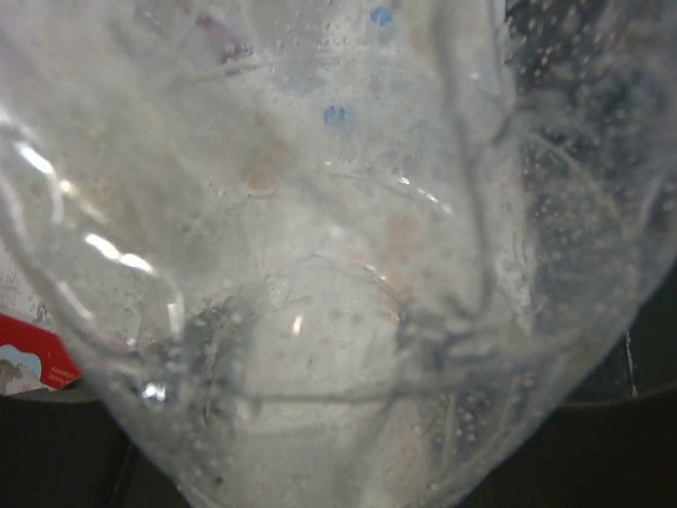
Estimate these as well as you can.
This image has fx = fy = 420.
- the surface at 35,327 z-depth (inches): 13.5
- the surface at 615,372 z distance from camera (inches): 13.1
- the surface at 665,313 depth from viewpoint (inches): 13.2
- the surface at 675,211 camera depth (inches): 14.1
- lens-to-surface at 17,339 distance (inches): 13.4
- real distance the surface at 23,338 to the surface at 17,339 (inches): 0.2
- depth at the surface at 611,388 (inches): 13.0
